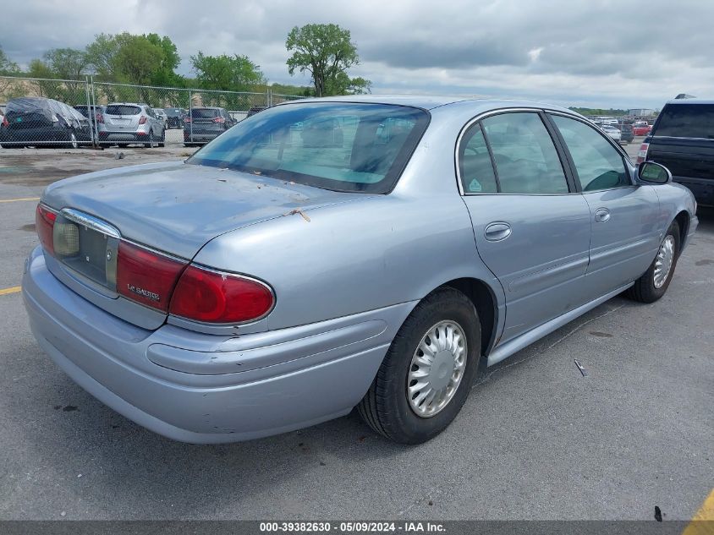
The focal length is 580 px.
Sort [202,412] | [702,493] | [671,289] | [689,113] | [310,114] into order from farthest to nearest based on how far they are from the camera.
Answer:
[689,113]
[671,289]
[310,114]
[702,493]
[202,412]

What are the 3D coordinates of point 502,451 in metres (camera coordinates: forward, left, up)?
(2.70, -0.67, -0.85)

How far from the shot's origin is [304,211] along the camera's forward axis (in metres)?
2.16

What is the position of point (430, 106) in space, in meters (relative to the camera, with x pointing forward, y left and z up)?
(2.90, -0.36, 0.80)

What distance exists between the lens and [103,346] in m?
2.16

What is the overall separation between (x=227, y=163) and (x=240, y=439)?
60.3 inches

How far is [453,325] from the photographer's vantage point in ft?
8.82

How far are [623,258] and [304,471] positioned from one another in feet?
8.91

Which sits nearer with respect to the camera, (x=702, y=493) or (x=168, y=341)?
(x=168, y=341)

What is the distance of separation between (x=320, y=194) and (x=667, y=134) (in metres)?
7.86

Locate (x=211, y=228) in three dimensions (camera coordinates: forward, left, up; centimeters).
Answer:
(201, 50, 13)

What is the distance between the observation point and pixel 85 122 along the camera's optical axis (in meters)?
18.7

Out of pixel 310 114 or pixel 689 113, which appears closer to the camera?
pixel 310 114

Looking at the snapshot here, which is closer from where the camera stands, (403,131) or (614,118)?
(403,131)

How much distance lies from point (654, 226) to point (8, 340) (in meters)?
4.47

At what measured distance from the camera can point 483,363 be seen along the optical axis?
121 inches

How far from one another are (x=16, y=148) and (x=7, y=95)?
8110 millimetres

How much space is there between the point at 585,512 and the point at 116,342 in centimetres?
192

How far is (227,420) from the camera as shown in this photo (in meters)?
2.00

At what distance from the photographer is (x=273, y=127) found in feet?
10.6

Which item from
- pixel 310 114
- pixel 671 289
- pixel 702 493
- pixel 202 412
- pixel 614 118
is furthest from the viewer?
pixel 614 118

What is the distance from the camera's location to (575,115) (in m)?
3.83

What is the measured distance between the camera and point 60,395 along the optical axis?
9.77 feet
